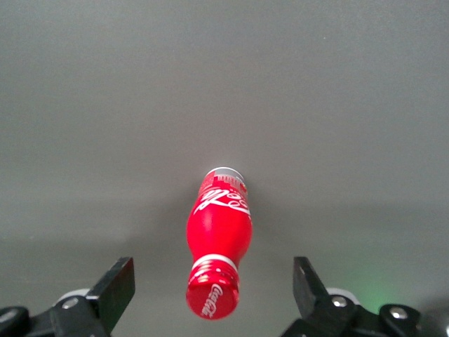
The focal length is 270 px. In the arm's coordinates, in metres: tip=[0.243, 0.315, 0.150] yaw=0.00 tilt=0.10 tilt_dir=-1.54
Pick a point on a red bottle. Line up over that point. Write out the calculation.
Red bottle: pixel (219, 224)
Going straight down, the gripper lands at: (210, 261)
Error right in the picture ≈ 0.004 m
Error up in the picture ≈ 0.005 m
Picture right, in the arm's axes = (cos(yaw), sin(yaw)) = (cos(0.00), sin(0.00)) = (1.000, 0.000)
Picture up, in the arm's axes = (-sin(yaw), cos(yaw)) = (0.000, 1.000)
Move = error right · picture right + error up · picture up = 0.004 · (1.000, 0.000) + 0.005 · (0.000, 1.000) = (0.004, 0.005) m
Target = tip + move = (0.243, 0.315) + (0.004, 0.005) = (0.247, 0.320) m
Distance to move = √(0.004² + 0.005²) = 0.006 m
Lined up already (within 0.02 m)? 0.006 < 0.02, so yes
